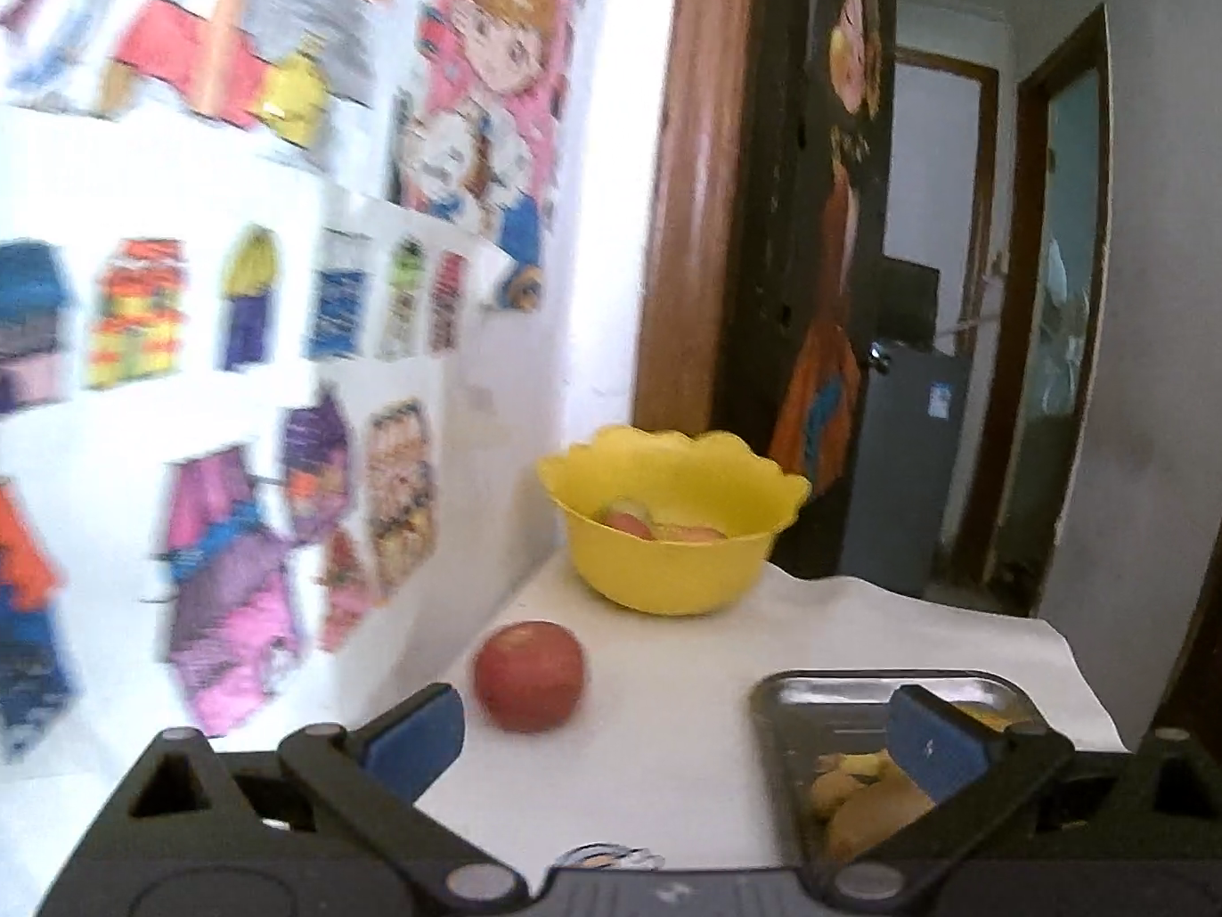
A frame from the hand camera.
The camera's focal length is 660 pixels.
If the red apple tows the hallway behind it, which way is the pair heading in the image, right or left? -> left
With only the camera's flash lighting them and equally reflective surfaces, which should I tell someone will look dimmer, the red apple or the hallway? -> the hallway
If the red apple slid steadily leftward across the picture while the hallway stayed put, would their side-to-side gap shrink at first? -> no
In top-left-origin pixel coordinates, would checking whether the y of the red apple exceeds the y of the hallway return true? -> yes
